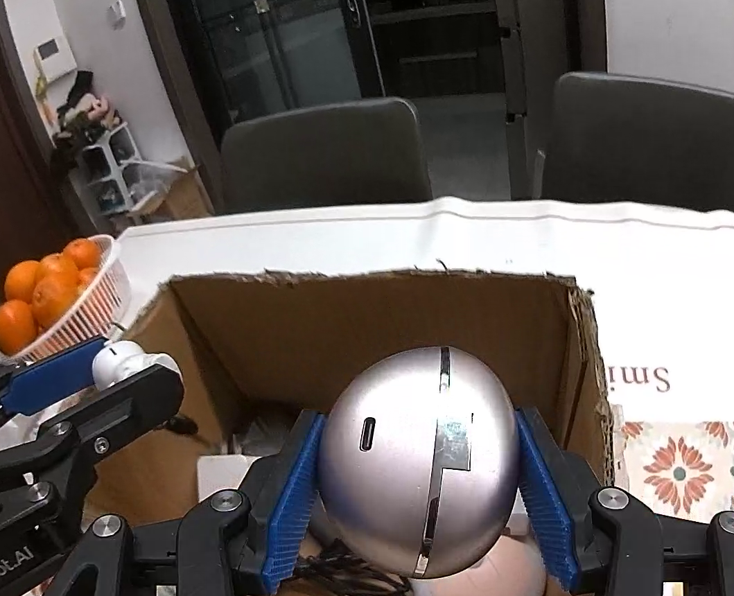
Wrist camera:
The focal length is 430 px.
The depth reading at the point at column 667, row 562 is five centimetres.
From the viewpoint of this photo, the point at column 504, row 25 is one hundred eighteen centimetres away.
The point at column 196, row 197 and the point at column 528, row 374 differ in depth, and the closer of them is the point at column 528, row 374.
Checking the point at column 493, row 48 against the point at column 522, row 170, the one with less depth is the point at column 522, row 170.
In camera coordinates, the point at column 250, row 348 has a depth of twenty-six centimetres.
